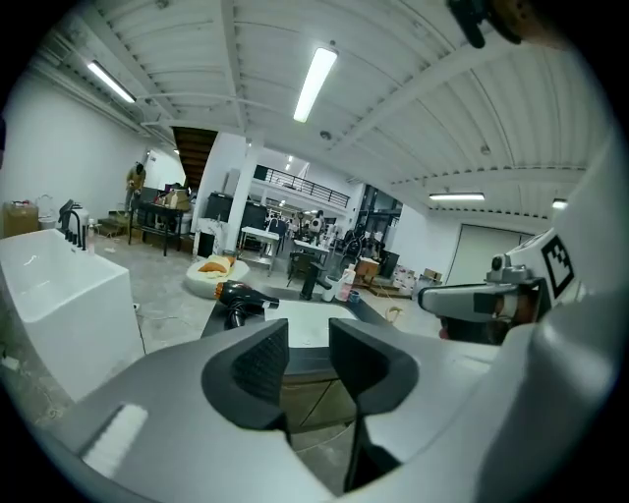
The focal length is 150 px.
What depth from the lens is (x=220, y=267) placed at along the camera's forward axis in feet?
5.914

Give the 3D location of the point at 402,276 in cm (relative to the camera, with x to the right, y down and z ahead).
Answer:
(285.2, 85.2, 412.6)

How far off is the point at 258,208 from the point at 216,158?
5.353ft

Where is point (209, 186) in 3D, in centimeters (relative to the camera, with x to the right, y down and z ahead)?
(-238.1, -149.4, 294.5)

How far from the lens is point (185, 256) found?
2.401 m

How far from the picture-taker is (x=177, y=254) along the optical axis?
2333 mm

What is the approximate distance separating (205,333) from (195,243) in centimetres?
260.9

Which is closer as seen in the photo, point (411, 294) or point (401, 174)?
point (401, 174)

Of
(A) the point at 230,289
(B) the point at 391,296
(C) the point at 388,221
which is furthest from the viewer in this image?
(C) the point at 388,221

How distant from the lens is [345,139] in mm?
2379

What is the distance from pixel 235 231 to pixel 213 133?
2.643m

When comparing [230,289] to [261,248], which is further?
[261,248]

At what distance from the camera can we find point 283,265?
3.461 m

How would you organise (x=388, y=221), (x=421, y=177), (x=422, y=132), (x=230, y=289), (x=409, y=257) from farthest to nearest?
(x=388, y=221) → (x=409, y=257) → (x=421, y=177) → (x=422, y=132) → (x=230, y=289)

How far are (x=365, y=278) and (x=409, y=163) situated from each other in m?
2.992

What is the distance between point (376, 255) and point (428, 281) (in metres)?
1.834

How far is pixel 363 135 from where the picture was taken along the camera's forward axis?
7.002ft

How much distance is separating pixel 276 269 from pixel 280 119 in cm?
320.0

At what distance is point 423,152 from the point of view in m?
1.954

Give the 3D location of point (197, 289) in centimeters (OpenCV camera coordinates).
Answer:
(-139.2, 49.4, 152.1)

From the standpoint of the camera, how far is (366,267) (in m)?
3.613

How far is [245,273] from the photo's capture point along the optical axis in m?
2.032

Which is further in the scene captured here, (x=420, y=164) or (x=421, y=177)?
(x=421, y=177)
